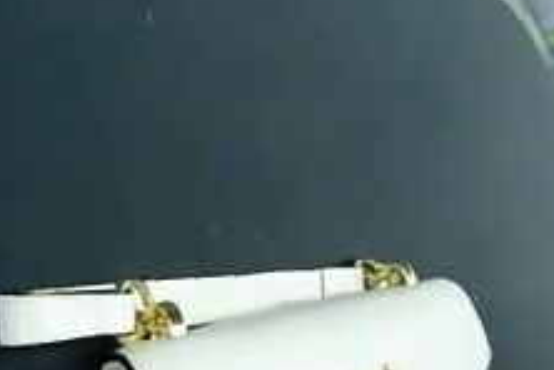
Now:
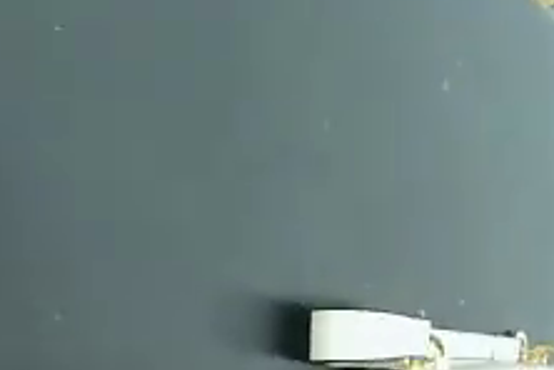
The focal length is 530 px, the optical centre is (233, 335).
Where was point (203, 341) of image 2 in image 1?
out of view
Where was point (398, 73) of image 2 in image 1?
[82, 32]
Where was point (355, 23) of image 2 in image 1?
[20, 8]
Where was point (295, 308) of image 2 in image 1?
out of view
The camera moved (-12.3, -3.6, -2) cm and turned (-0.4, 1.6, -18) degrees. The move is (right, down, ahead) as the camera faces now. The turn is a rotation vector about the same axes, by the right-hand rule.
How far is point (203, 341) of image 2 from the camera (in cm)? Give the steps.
In image 1: out of view, so can't triangulate
Depth: about 19.3 cm
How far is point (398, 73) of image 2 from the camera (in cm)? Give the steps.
In image 1: (82, 32)
Lens distortion: too large to triangulate
Depth: about 25.5 cm
